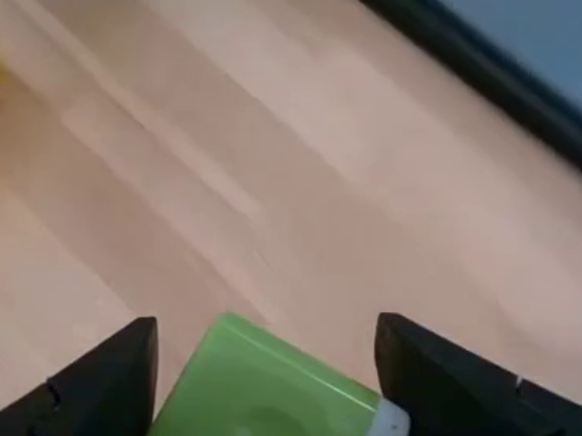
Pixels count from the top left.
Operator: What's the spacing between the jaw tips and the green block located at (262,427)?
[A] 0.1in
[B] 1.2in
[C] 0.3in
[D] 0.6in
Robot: B
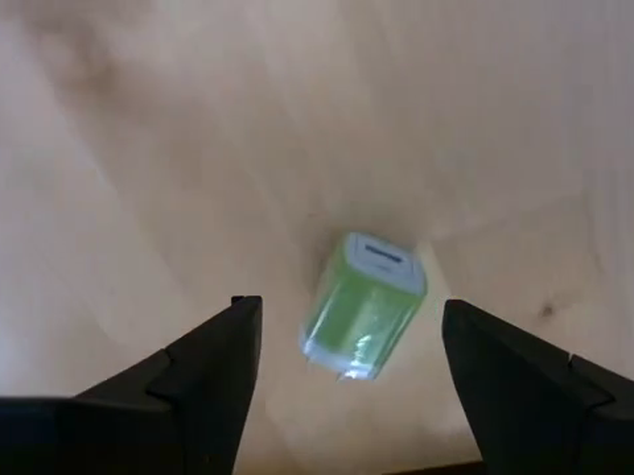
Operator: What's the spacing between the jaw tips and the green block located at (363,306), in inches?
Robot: 0.6in.
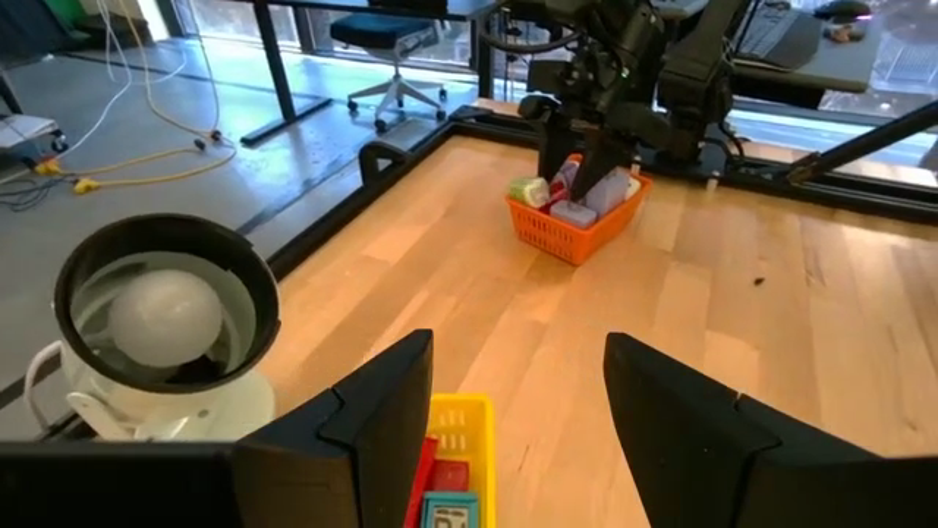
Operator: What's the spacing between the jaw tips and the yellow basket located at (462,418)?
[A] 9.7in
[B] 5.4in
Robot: A
